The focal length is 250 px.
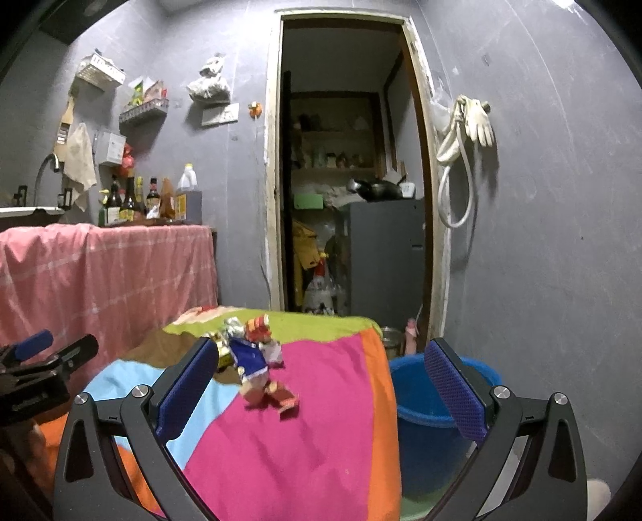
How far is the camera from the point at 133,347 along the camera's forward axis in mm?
416

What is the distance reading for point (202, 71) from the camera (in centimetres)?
74.5

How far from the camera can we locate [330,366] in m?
0.356

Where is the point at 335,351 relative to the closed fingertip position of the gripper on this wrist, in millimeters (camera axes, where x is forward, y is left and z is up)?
(268, -27, -105)

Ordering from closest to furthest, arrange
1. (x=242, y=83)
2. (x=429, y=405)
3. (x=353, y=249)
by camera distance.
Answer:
1. (x=429, y=405)
2. (x=242, y=83)
3. (x=353, y=249)

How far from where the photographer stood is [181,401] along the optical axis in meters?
0.070

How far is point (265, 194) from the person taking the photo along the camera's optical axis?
0.937 metres

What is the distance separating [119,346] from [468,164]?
1.198 meters

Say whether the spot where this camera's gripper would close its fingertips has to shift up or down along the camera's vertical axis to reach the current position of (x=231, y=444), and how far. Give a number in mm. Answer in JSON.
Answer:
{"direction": "down", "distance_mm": 143}

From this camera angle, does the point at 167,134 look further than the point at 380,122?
No

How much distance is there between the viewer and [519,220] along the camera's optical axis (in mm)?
596

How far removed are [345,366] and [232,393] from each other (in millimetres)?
171

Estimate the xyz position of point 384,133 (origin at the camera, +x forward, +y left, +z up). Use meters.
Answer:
(1.997, -0.617, 1.248)

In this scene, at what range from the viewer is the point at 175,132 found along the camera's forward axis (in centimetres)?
87.1

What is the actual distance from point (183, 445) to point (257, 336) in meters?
0.238

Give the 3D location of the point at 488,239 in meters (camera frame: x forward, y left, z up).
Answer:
(0.783, -0.658, 0.107)

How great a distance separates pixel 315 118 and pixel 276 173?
1.561m

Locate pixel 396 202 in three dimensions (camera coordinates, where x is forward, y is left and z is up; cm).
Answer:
(131.9, -44.4, 36.9)

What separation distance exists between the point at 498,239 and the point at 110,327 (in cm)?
114.7

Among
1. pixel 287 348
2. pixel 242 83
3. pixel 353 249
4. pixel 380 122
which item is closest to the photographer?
pixel 287 348

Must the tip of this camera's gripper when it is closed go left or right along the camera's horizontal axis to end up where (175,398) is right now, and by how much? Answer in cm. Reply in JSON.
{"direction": "left", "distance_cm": 5.1}

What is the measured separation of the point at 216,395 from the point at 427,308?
105.1 cm

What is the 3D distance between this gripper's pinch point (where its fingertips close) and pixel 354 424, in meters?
0.189

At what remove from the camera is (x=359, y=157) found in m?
2.137

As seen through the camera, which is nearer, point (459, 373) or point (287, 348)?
point (459, 373)

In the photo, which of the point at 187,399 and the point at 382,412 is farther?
the point at 382,412

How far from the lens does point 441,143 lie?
87.2cm
